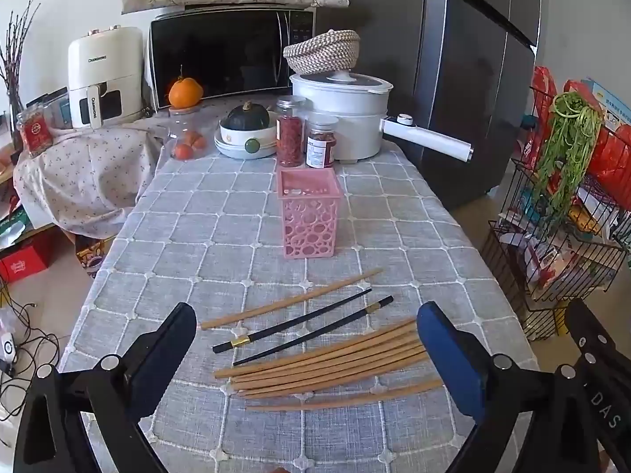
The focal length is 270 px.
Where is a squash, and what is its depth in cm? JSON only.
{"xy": [250, 115], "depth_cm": 56.6}
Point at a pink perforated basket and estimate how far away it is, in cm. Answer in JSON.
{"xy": [309, 209], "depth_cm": 32.2}
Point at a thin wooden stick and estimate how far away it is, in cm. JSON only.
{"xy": [321, 291], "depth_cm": 32.3}
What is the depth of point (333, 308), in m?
0.308
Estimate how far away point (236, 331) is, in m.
0.277
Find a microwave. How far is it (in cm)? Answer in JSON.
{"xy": [231, 48], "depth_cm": 57.5}
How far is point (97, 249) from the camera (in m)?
0.618
